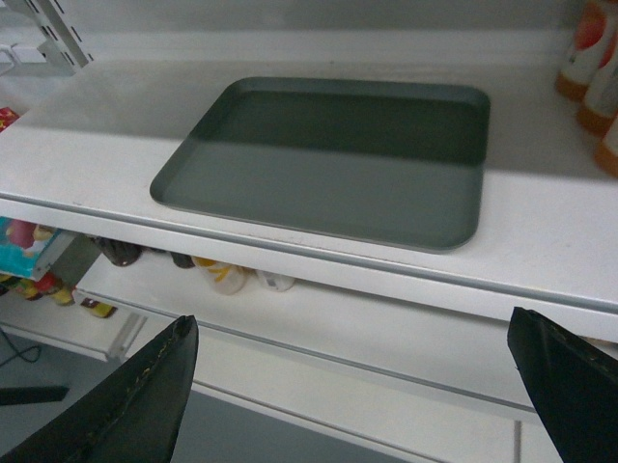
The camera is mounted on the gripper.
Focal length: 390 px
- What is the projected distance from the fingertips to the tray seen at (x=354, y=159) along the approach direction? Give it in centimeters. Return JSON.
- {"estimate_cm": 34.6}
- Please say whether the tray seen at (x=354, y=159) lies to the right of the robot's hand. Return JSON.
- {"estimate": true}
